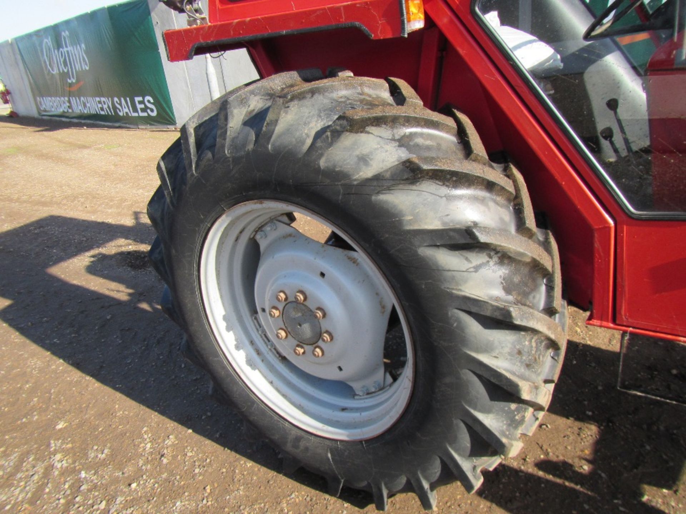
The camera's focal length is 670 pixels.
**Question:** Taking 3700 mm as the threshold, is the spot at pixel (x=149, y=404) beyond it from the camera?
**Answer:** No

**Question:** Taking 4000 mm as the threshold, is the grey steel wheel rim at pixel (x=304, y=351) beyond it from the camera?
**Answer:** No

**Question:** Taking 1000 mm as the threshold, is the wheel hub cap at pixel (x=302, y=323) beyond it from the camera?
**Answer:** Yes

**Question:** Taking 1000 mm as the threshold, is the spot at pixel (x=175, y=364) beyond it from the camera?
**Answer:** Yes

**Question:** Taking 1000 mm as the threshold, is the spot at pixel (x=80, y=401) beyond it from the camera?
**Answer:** Yes

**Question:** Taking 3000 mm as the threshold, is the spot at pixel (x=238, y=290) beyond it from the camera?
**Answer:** No

